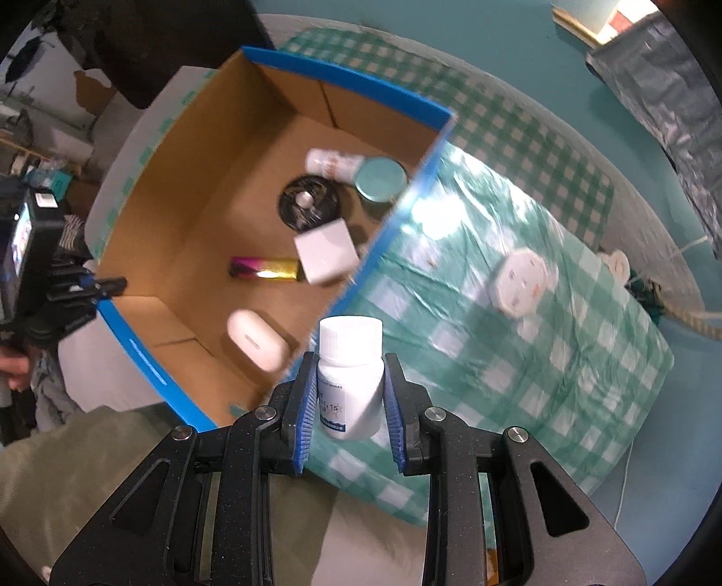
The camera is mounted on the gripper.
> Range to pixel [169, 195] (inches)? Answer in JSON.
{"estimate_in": 10}
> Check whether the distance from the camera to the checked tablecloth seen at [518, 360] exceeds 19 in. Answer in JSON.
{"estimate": false}
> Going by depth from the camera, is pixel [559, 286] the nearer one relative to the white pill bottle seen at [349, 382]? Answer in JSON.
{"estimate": false}
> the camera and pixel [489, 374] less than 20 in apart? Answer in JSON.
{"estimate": true}
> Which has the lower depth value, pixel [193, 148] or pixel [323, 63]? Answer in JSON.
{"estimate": "pixel [323, 63]"}
